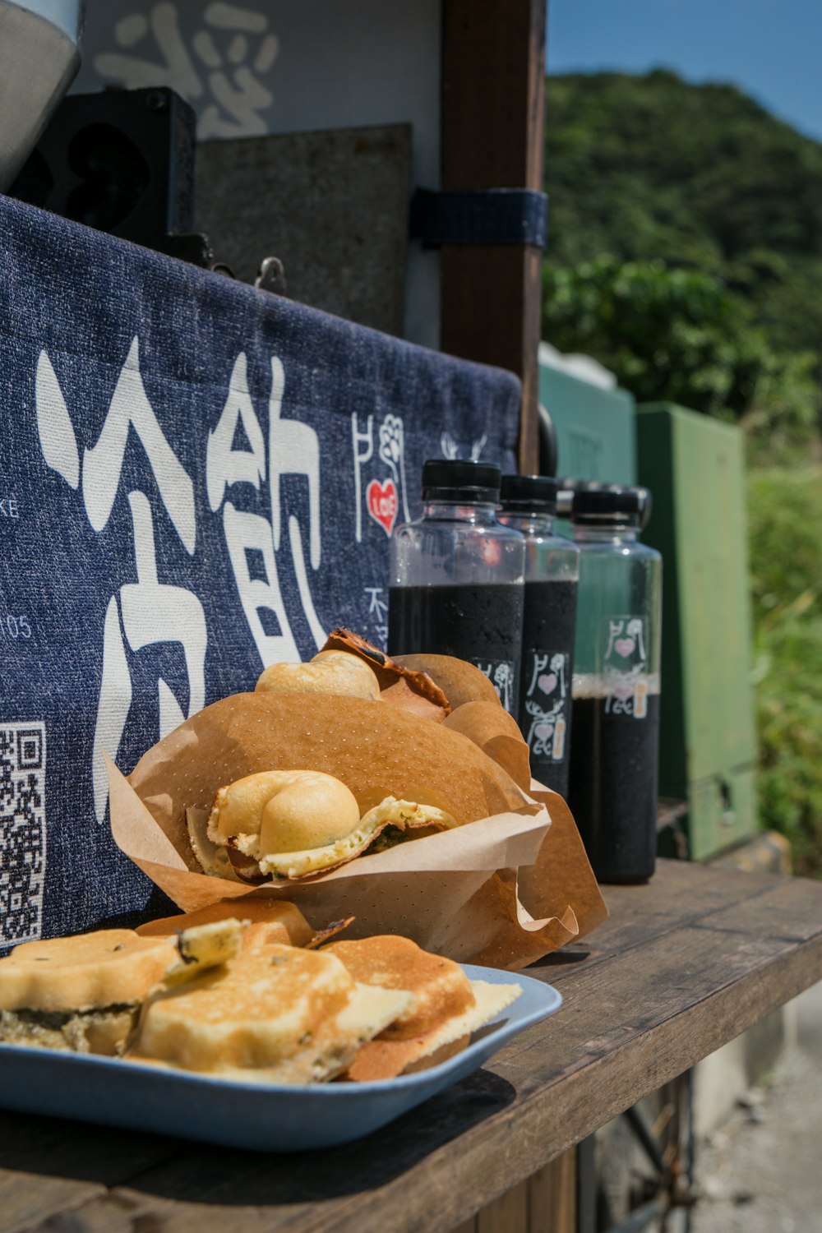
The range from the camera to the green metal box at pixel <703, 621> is 223 centimeters.
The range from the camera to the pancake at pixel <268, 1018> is 58 centimeters.
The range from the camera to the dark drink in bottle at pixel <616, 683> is 96 centimeters.
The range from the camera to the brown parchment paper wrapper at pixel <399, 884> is 70 centimeters.
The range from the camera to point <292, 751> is 75 centimeters.
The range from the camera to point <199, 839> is 73 centimeters.
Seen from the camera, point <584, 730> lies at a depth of 97 centimeters.
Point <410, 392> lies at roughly 107 centimeters from the camera.
